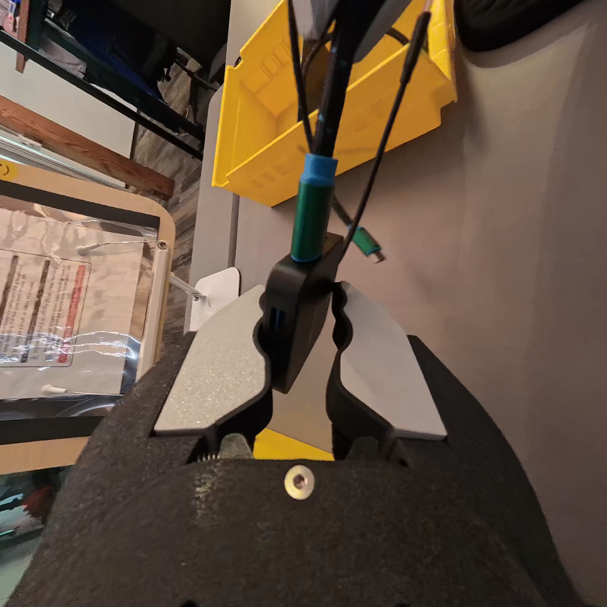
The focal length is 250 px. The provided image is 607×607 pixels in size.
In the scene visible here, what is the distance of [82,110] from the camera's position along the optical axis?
12.624 feet

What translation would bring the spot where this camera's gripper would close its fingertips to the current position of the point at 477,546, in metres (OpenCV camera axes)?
(0.030, 0.049, -0.102)

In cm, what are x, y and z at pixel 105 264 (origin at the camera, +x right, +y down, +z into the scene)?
(-25.4, -5.0, 32.6)

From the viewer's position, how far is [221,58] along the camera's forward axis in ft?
3.007

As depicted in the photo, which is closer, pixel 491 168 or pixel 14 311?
pixel 491 168

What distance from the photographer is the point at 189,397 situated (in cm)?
6.9

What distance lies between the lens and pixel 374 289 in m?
0.286

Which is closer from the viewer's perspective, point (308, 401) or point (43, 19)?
point (308, 401)

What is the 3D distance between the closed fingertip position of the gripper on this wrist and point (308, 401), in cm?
21.7

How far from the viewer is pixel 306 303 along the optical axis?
9.3 cm

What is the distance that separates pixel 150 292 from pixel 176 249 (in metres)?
2.455

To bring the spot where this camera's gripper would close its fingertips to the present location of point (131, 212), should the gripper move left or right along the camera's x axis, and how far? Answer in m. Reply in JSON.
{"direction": "left", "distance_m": 0.236}

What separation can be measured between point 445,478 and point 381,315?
0.059 m

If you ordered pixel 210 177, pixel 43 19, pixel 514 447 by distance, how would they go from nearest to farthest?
pixel 514 447, pixel 210 177, pixel 43 19

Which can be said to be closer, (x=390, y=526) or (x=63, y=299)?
(x=390, y=526)

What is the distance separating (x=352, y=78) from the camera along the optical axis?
0.354 m

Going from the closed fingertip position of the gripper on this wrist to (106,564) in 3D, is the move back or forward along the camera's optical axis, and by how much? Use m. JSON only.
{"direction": "back", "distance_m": 0.104}

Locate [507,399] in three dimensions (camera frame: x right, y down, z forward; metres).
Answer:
(0.158, 0.074, 0.197)

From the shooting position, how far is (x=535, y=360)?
0.626ft

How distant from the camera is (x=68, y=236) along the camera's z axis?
314 millimetres

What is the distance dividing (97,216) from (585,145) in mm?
502

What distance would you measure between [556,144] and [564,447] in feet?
0.751

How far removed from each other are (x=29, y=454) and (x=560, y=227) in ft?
1.752

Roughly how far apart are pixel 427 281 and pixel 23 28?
268.6cm

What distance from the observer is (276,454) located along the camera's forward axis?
0.823 ft

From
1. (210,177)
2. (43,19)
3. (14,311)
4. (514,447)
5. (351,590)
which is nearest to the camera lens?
(351,590)

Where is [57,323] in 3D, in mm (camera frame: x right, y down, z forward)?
(-285, 23, 294)
